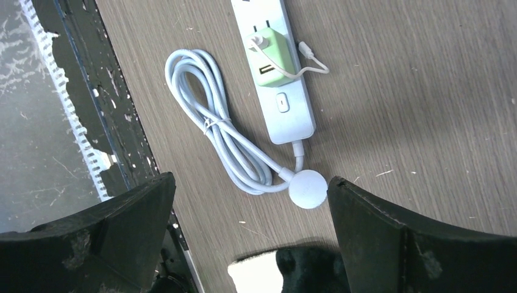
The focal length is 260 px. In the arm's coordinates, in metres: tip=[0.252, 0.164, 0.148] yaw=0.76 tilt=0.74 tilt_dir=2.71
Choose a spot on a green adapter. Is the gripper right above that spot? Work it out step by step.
Green adapter: pixel (270, 79)
Where the gripper would land: (290, 145)
Offset right in the image ≈ -0.007 m
Offset up in the image ≈ 0.061 m
Image right, in the arm's axes = (cos(yaw), sin(yaw)) = (cos(0.76), sin(0.76)) = (0.725, 0.689)
Image up, in the arm's axes = (-sin(yaw), cos(yaw)) = (-0.689, 0.725)
Move = offset right × image right + offset up × image up = -0.007 × (0.725, 0.689) + 0.061 × (-0.689, 0.725) = (-0.047, 0.039) m
Target = tip + move = (0.252, 0.164) + (-0.047, 0.039) = (0.205, 0.203) m
Length of the move = √((-0.047)² + 0.039²) = 0.061 m
Lined up (within 0.02 m)? 0.061 ≥ 0.02, so no
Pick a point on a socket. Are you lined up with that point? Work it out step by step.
Socket: pixel (284, 101)
Where the gripper would land: (290, 145)
Offset right in the image ≈ -0.005 m
Offset up in the image ≈ 0.044 m
Image right, in the arm's axes = (cos(yaw), sin(yaw)) = (cos(0.76), sin(0.76)) = (0.725, 0.689)
Image up, in the arm's axes = (-sin(yaw), cos(yaw)) = (-0.689, 0.725)
Move = offset right × image right + offset up × image up = -0.005 × (0.725, 0.689) + 0.044 × (-0.689, 0.725) = (-0.034, 0.028) m
Target = tip + move = (0.252, 0.164) + (-0.034, 0.028) = (0.218, 0.192) m
Length of the move = √((-0.034)² + 0.028²) = 0.044 m
Lined up (within 0.02 m)? 0.044 ≥ 0.02, so no
